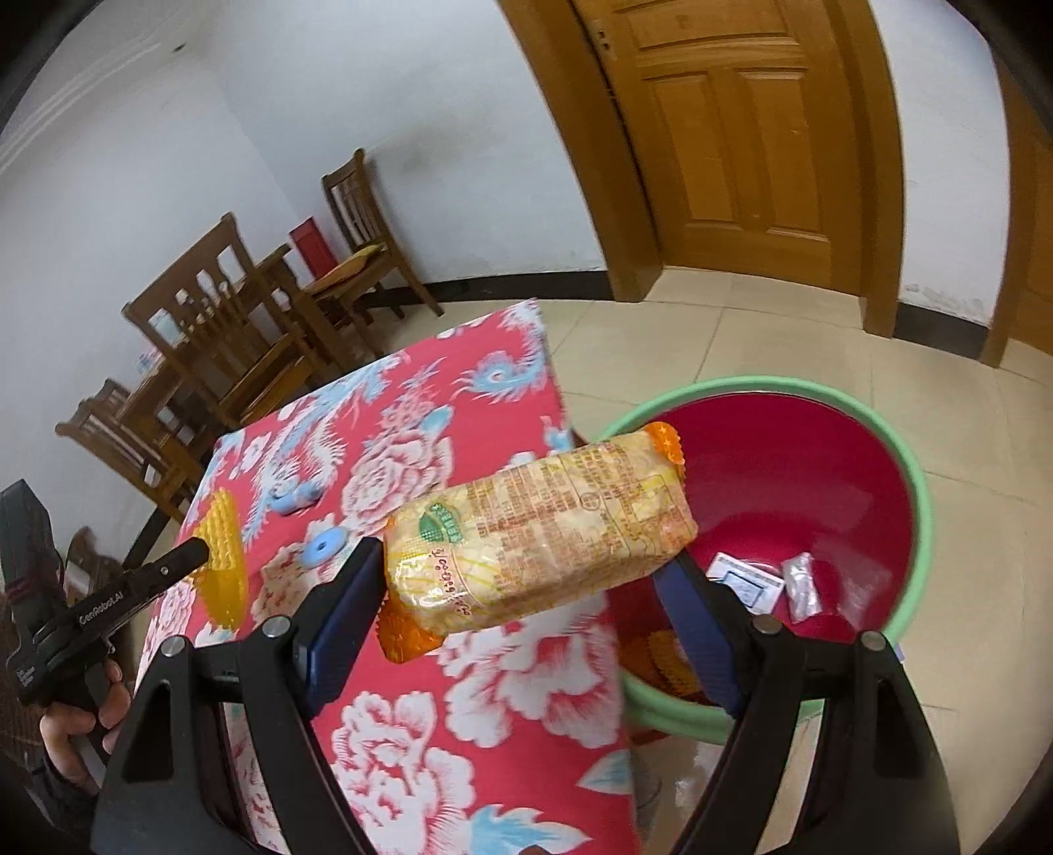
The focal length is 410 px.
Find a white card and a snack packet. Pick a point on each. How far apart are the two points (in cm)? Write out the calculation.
White card: pixel (758, 589), depth ≈ 36.2 cm
Snack packet: pixel (539, 535), depth ≈ 10.2 cm
Offset across the image ≈ 28.7 cm
Depth offset = 36.2 - 10.2 = 26.0 cm
Total distance = √(offset across the image² + depth offset²) = √(28.7² + 26.0²) = 38.7 cm
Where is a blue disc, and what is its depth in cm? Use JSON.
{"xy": [330, 541], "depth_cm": 28.7}
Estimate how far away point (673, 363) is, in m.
1.093
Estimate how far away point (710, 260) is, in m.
1.284
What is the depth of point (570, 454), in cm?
11.9
